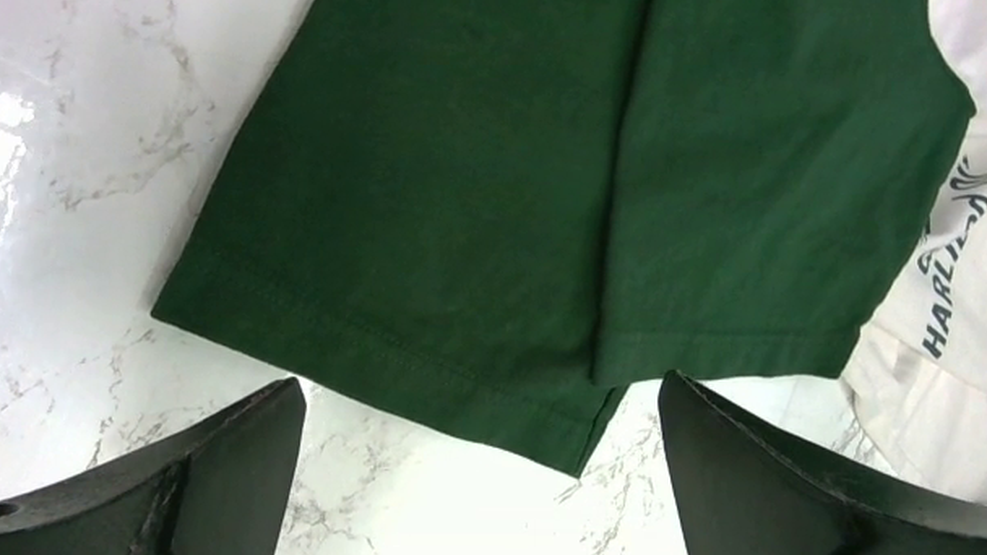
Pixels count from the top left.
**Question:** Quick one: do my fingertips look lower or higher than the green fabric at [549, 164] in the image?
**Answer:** lower

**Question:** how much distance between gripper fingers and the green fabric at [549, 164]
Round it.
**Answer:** 0.12 metres

